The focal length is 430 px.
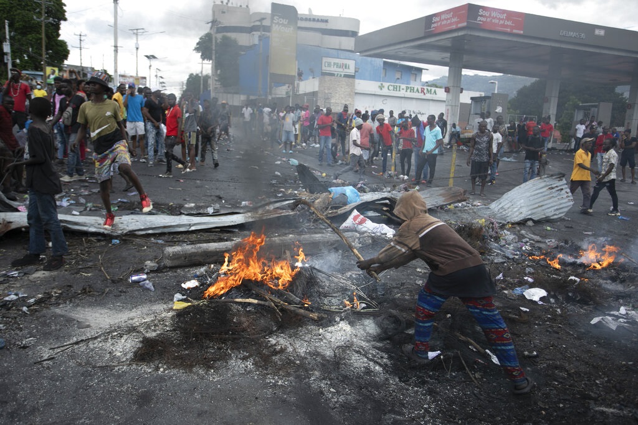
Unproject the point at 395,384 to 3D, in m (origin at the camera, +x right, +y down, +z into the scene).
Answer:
(0.57, 1.30, 3.22)

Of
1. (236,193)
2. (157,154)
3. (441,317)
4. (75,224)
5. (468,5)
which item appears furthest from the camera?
(468,5)

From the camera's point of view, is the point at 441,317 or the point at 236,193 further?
the point at 236,193

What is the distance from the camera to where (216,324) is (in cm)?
372

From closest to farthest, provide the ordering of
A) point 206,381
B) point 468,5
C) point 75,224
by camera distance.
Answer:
point 206,381 < point 75,224 < point 468,5

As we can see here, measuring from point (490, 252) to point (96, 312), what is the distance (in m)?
5.36

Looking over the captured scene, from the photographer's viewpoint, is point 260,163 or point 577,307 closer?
point 577,307

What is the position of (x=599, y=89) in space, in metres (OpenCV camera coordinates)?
(28.10, -12.35, 42.94)

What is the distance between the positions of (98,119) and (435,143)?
26.3 ft

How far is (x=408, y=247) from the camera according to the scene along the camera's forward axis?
11.1 feet

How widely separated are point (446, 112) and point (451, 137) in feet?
4.58

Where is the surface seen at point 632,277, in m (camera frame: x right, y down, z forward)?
(4.15, 0.87, 5.68)

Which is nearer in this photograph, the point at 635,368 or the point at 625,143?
the point at 635,368

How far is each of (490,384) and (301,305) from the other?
1.75 m

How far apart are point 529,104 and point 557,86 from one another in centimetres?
2481

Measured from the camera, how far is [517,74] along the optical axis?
32312 millimetres

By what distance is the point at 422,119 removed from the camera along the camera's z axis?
105ft

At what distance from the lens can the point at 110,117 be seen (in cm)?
559

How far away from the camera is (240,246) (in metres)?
4.91

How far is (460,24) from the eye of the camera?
19016 millimetres

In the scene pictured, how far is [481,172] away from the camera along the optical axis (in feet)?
35.2

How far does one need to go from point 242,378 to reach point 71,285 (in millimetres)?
2438

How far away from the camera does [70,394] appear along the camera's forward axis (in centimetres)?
285
